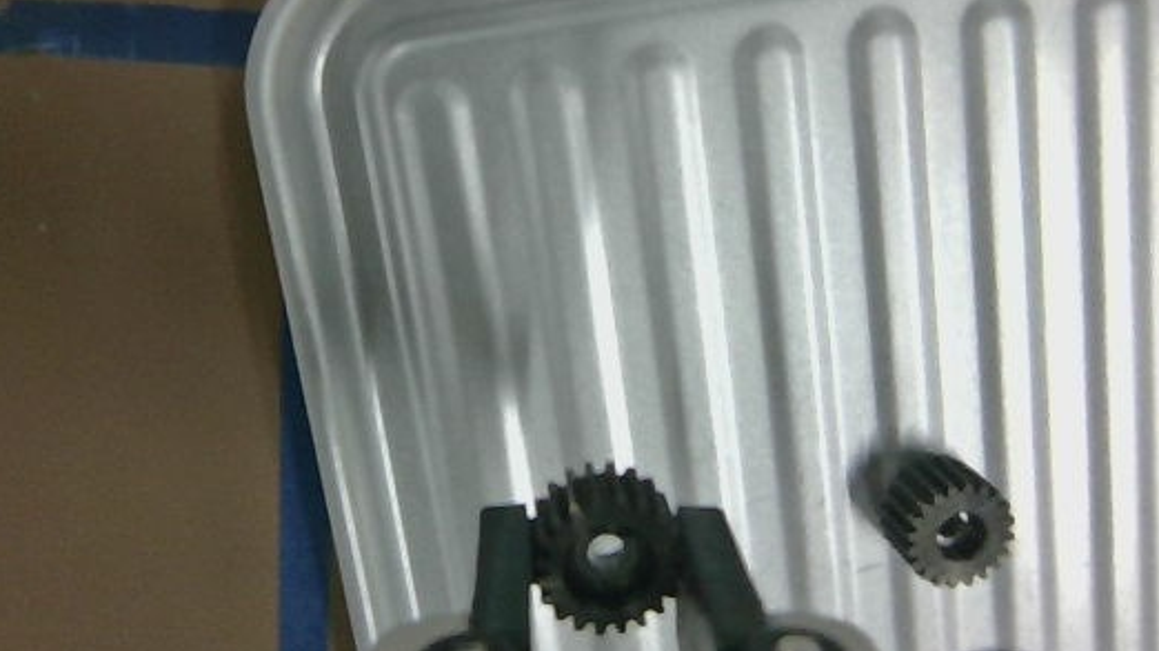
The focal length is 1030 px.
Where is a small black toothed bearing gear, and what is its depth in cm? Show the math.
Pixel: (602, 527)
Endpoints: (606, 465), (606, 627)
Size in the image = 627 − 465 = 162 px
Physical size ≈ 2.3 cm
Distance from the camera = focal length × physical size ÷ size in the image = 1030 × 2.3 ÷ 162 = 14.6 cm
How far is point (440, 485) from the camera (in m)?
0.200
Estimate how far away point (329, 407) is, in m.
0.193
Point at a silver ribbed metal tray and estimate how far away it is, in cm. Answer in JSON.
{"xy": [740, 178], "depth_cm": 18.9}
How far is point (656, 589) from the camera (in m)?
0.130
